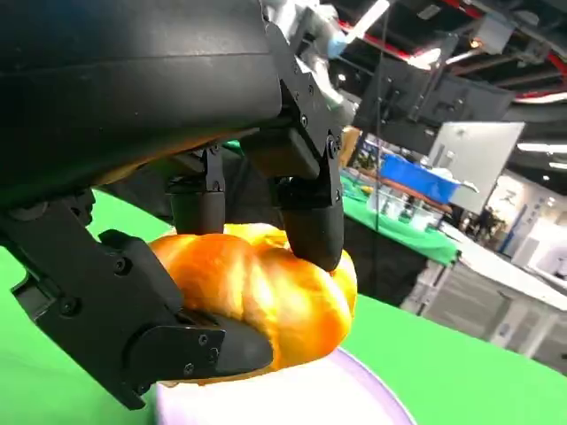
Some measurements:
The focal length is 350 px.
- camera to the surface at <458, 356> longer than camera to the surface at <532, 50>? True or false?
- false
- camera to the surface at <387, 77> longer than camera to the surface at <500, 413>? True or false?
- true
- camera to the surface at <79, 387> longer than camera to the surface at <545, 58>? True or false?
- false
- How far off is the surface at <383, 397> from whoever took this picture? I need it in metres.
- about 0.290 metres
